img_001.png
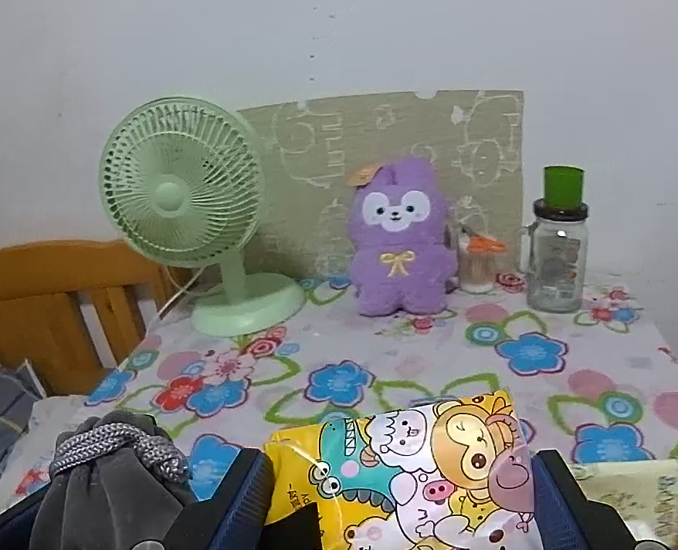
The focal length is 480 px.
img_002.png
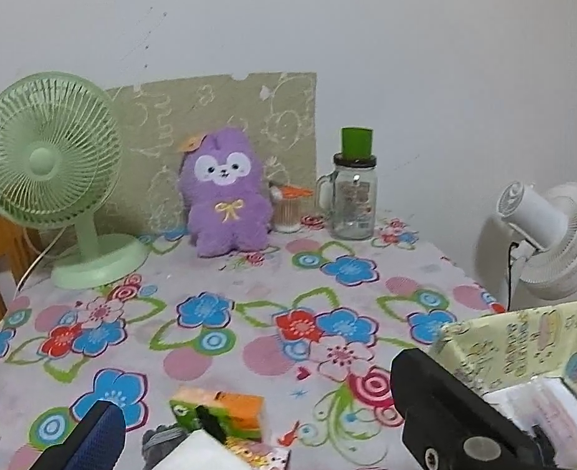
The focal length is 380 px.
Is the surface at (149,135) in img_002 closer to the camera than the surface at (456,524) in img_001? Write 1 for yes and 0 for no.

0

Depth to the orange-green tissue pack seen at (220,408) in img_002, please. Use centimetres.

roughly 25.6 cm

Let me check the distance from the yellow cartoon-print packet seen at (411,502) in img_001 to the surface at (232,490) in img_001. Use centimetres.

roughly 4.3 cm

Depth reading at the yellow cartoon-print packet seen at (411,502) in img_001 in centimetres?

roughly 10.5 cm

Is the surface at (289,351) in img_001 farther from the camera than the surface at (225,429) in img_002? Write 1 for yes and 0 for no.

1

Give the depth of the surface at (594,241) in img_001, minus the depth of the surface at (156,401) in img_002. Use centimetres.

34.8 cm

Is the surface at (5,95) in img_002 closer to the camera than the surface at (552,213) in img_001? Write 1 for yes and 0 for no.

1

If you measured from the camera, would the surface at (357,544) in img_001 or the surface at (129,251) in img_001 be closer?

the surface at (357,544) in img_001

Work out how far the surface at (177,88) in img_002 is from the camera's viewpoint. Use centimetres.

roughly 63.6 cm

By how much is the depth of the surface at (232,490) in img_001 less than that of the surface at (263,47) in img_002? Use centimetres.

54.6 cm

